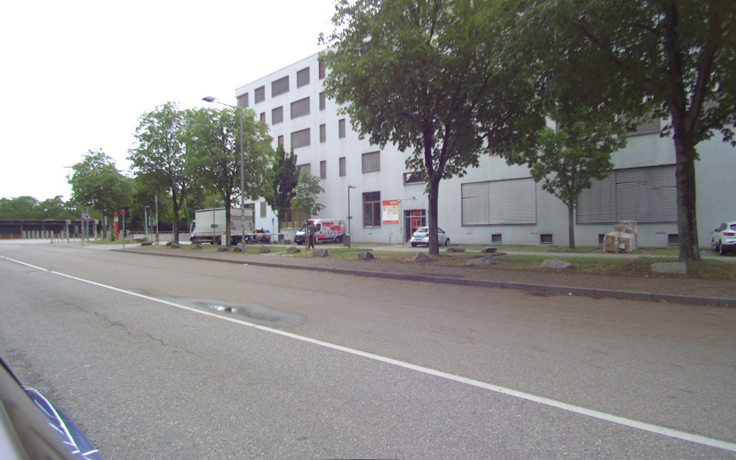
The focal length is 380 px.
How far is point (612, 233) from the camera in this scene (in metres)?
20.8

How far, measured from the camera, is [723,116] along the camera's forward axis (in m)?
10.7

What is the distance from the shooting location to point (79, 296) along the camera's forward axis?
9.50 m

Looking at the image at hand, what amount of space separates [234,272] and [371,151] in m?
25.3

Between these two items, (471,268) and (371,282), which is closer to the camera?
(371,282)

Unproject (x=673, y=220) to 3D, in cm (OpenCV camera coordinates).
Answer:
(1857, -47, 2284)

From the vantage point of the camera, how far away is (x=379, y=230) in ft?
121

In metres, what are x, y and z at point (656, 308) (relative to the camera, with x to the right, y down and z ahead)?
(5.26, 1.38, 6.83)

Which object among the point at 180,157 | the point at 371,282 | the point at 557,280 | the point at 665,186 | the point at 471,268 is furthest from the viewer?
the point at 180,157

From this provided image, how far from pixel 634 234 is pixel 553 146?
671 centimetres

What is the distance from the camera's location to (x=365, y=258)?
52.6 ft

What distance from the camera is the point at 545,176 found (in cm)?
2397

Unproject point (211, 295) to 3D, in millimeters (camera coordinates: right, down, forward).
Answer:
(-3631, 1566, 9187)

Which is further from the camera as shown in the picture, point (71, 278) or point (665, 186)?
point (665, 186)

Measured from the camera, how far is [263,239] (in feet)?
129

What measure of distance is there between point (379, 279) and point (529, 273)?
428 centimetres

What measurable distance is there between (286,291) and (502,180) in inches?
947

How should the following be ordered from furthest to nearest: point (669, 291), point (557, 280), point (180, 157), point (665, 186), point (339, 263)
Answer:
point (180, 157), point (665, 186), point (339, 263), point (557, 280), point (669, 291)

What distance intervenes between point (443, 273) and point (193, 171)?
2002 cm

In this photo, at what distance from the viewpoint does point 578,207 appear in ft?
74.8

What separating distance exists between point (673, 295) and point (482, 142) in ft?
26.3

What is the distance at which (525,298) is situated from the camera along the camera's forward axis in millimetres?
8103

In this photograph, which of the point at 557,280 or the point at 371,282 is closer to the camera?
the point at 557,280
